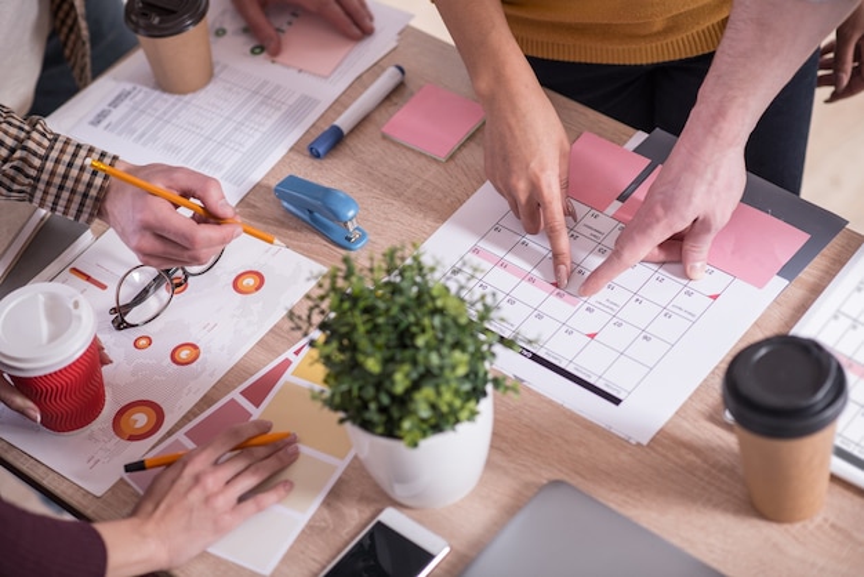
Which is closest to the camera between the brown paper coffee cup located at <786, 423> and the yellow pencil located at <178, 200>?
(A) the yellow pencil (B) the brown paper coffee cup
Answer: B
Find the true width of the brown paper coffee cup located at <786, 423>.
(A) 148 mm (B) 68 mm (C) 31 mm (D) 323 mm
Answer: B
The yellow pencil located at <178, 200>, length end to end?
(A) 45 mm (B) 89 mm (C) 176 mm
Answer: C
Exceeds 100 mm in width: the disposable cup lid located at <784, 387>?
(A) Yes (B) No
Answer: B
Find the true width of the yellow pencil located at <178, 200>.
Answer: 7 mm.
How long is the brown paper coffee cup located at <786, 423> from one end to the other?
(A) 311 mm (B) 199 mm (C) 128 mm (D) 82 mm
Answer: C
